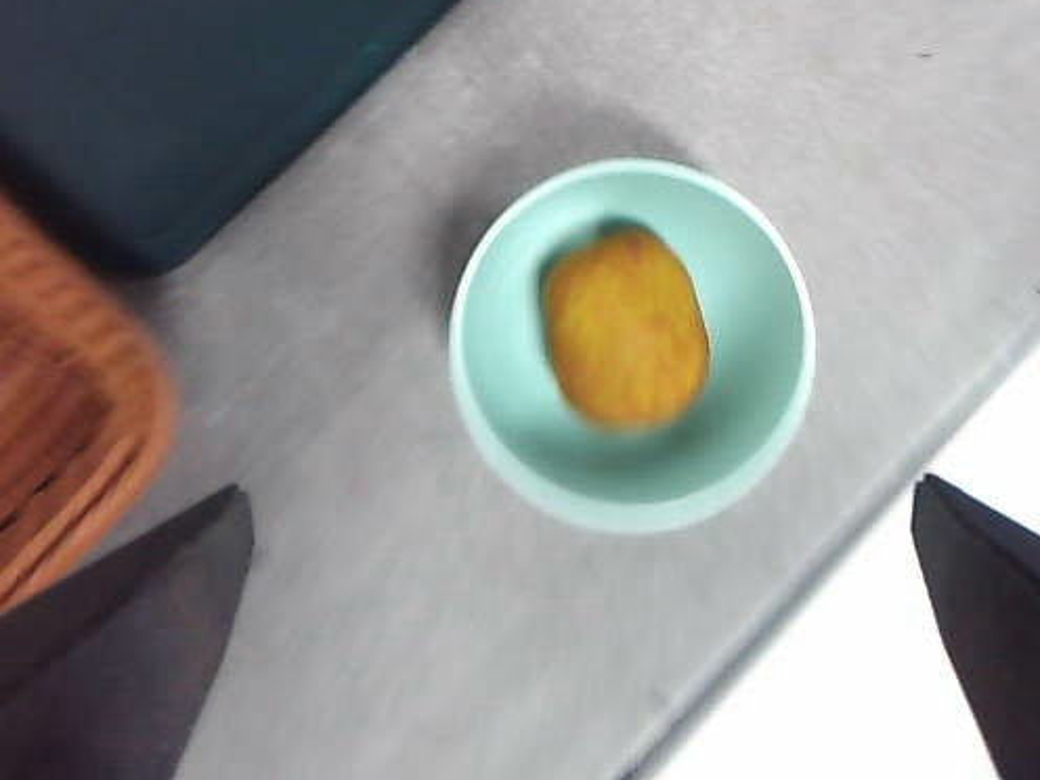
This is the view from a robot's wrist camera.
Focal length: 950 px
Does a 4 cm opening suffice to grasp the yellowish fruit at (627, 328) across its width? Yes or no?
no

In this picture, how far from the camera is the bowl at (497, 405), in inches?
approximately 12.9 in

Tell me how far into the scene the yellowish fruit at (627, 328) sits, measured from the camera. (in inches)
approximately 12.7 in

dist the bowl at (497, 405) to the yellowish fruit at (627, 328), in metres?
approximately 0.052 m

